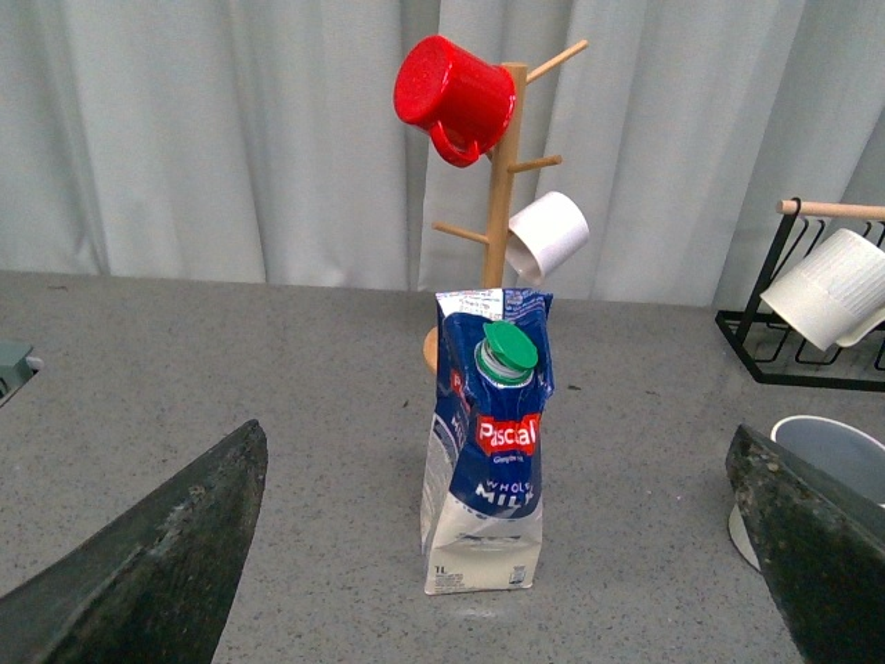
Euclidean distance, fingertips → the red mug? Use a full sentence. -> The Euclidean distance from the gripper fingertips to the red mug is 0.356 meters.
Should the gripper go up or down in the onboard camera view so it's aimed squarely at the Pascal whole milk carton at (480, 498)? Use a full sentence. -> Going by the hand-eye camera, the hand must shift toward the Pascal whole milk carton down.
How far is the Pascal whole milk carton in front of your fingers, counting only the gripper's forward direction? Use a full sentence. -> In the gripper's forward direction, the gap from the tips to the Pascal whole milk carton measures 0.132 meters.
